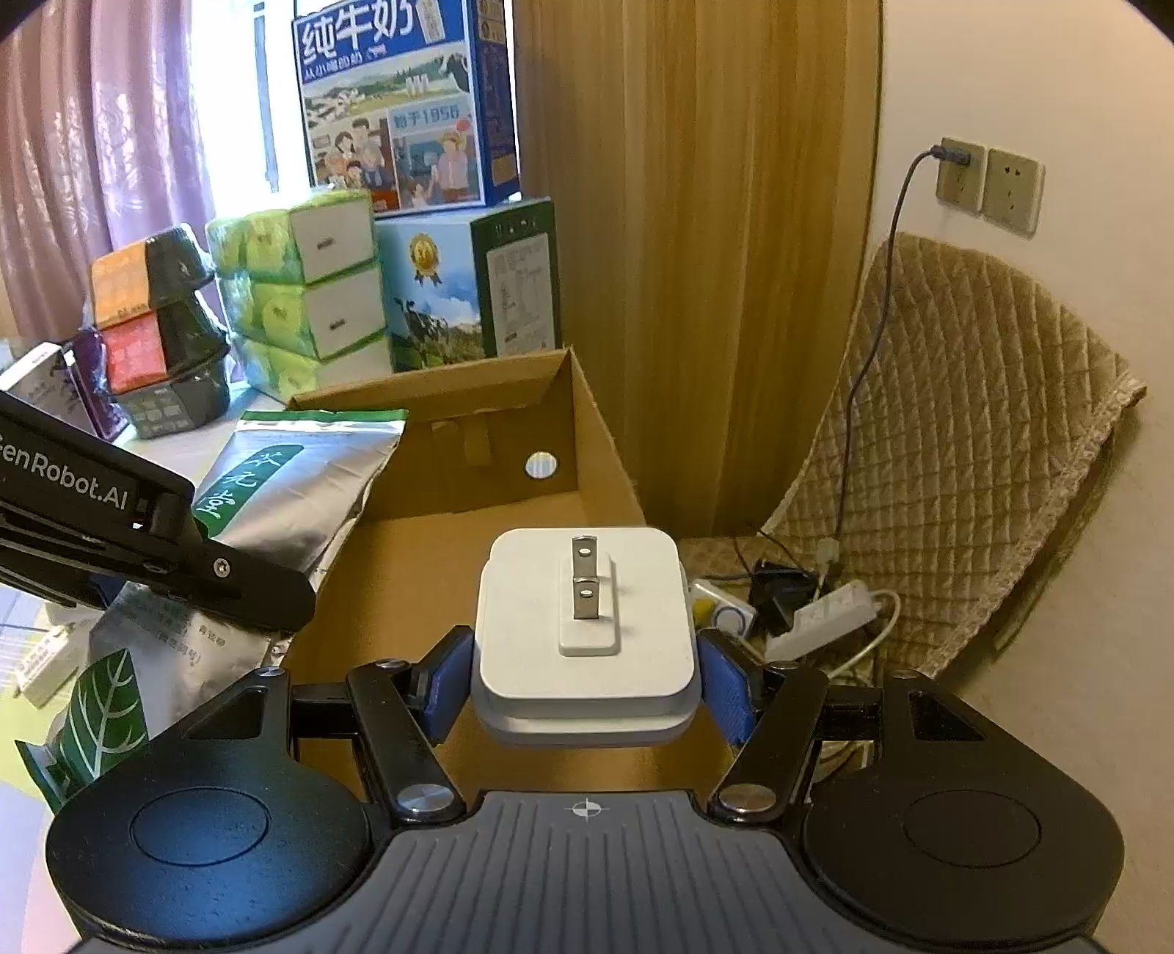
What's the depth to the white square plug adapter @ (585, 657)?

0.120 metres.

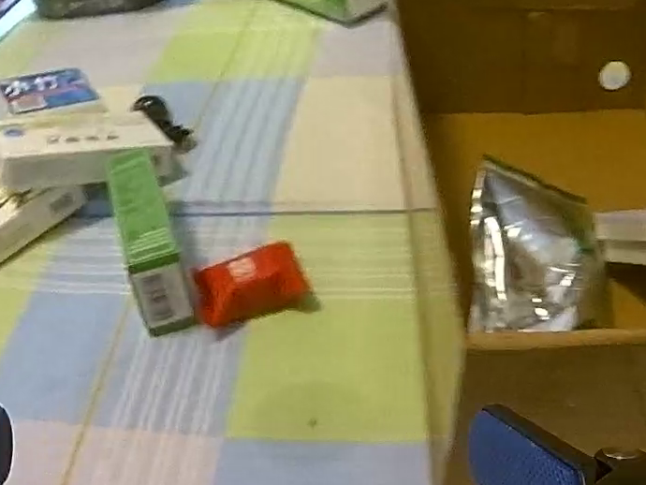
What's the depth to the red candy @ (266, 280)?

0.393 metres.

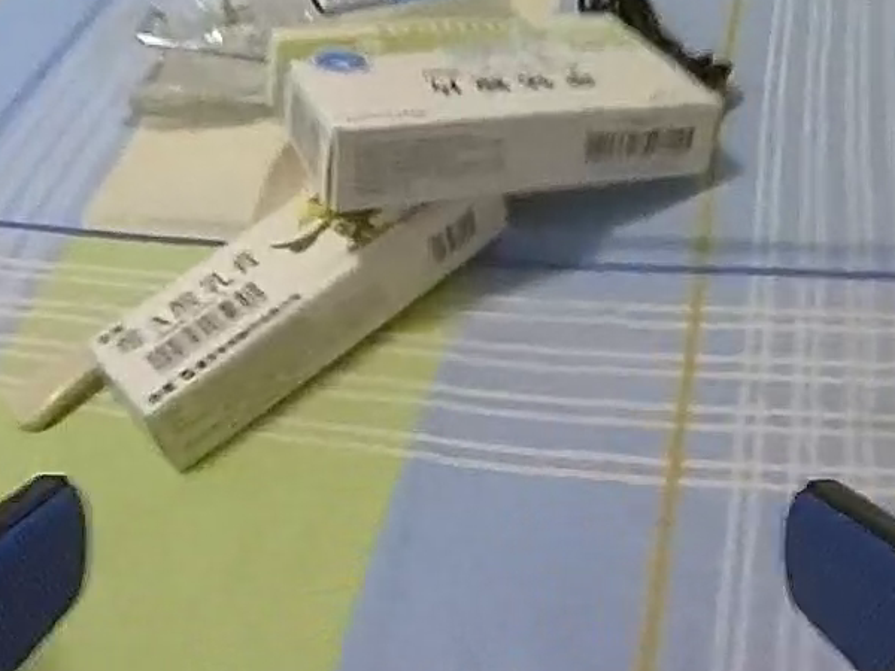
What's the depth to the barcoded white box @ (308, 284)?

0.308 metres.

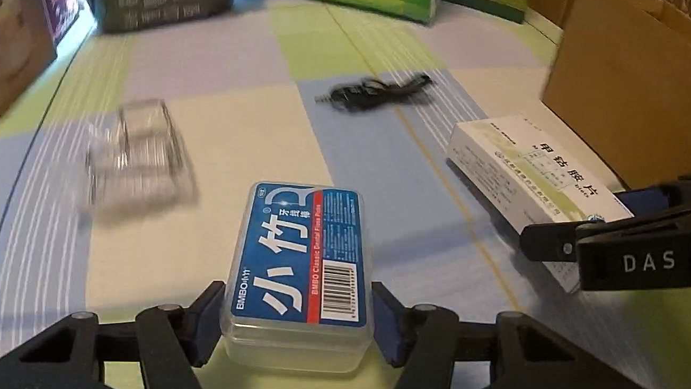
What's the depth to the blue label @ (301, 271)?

0.140 metres.

